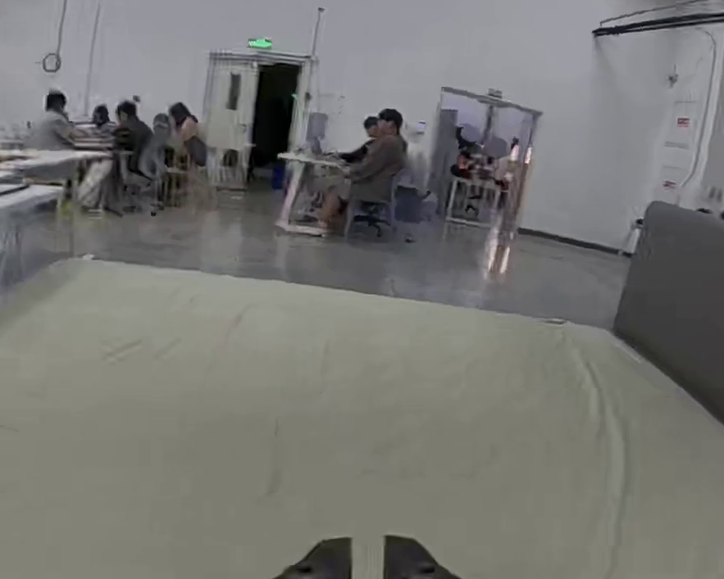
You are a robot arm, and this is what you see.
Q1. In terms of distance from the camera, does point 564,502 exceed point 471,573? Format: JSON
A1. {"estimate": true}

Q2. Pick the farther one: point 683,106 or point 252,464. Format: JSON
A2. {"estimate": "point 683,106"}

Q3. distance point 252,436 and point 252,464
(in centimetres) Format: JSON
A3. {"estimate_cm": 7.3}

